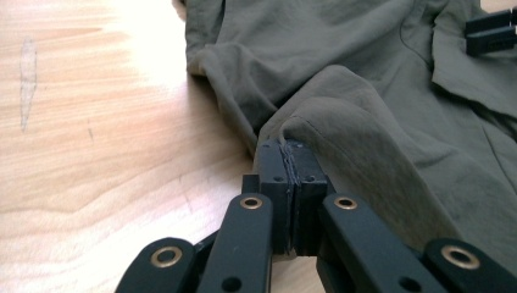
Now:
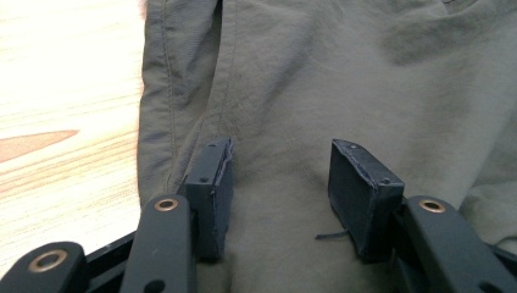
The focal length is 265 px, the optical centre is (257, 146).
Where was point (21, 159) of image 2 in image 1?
[73, 37]
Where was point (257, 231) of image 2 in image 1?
[189, 71]
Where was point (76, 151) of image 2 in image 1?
[100, 37]
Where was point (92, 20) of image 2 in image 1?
out of view
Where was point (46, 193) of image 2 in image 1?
[87, 50]
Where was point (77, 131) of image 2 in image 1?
[100, 29]
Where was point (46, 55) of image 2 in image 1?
out of view
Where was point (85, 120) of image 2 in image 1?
[105, 25]
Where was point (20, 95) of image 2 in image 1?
[69, 13]
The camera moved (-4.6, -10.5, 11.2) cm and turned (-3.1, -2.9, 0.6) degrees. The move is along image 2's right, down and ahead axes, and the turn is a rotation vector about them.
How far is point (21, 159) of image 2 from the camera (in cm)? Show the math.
In image 1: (73, 37)
Lens distortion: small
Without the rotation = (73, 37) rotated by (3.1, 2.9, -0.6) degrees = (87, 26)
Parallax in y = 26 - 159 = -133 px
Pixels from centre = 26 - 146 = -120 px
Depth = (focal length * move down - pixels from centre * move ahead) / parallax = (265 * (-10.5) - (-120) * 11.2) / (-133) = (-2782.5 - (-1344)) / (-133) = -1438.5 / (-133) = 10.8 cm
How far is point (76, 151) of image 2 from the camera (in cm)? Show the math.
In image 1: (100, 37)
Lens distortion: small
Without the rotation = (100, 37) rotated by (3.1, 2.9, -0.6) degrees = (113, 25)
Parallax in y = 25 - 151 = -126 px
Pixels from centre = 25 - 146 = -121 px
Depth = (focal length * move down - pixels from centre * move ahead) / parallax = (265 * (-10.5) - (-121) * 11.2) / (-126) = (-2782.5 - (-1355.2)) / (-126) = -1427.3 / (-126) = 11.3 cm
